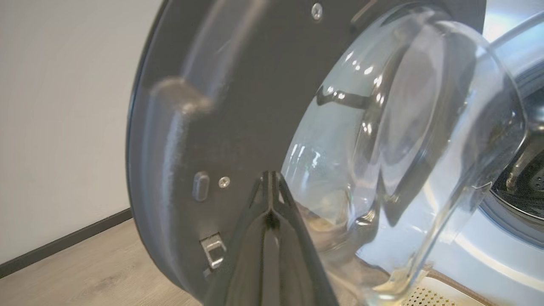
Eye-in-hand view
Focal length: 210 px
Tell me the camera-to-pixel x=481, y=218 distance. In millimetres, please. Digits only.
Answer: 372
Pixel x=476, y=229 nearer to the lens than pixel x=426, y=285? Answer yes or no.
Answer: Yes.
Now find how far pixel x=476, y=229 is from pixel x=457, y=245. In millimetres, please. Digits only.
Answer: 50
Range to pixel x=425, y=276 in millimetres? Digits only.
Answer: 442
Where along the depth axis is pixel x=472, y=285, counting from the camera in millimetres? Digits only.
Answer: 408
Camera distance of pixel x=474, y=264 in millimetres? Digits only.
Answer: 394
